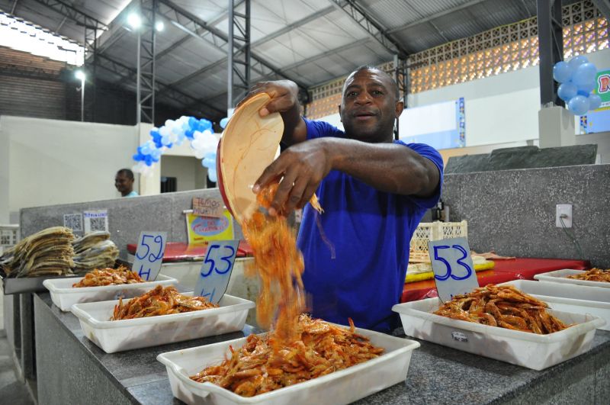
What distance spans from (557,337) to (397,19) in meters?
9.48

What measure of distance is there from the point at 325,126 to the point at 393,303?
67 centimetres

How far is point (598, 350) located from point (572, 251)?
1.76 meters

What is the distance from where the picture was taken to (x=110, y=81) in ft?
57.6

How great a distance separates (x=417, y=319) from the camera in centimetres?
128

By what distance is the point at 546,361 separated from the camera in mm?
1036

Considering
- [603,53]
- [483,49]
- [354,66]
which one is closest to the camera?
[603,53]

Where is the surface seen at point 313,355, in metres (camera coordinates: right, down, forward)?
(0.02, 0.32, 0.95)

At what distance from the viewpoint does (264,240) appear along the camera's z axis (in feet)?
3.26

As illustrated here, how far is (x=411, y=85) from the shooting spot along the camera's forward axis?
10242 mm

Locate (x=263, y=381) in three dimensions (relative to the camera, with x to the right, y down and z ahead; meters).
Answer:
(-0.08, 0.34, 0.84)

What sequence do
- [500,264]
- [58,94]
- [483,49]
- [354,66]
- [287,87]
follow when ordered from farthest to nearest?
[58,94] > [354,66] > [483,49] > [500,264] > [287,87]

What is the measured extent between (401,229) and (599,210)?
5.82 feet

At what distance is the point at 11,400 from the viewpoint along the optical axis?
119 inches

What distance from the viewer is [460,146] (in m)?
8.68

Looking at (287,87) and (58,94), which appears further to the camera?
(58,94)

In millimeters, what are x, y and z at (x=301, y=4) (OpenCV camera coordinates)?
(-72, -4152, 9422)

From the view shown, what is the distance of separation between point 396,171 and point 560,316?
0.66 meters

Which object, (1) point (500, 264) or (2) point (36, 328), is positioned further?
(1) point (500, 264)

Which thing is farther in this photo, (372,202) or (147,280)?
(147,280)

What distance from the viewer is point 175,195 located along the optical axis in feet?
12.7

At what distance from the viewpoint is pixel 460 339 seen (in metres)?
1.18

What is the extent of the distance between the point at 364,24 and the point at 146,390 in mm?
9947
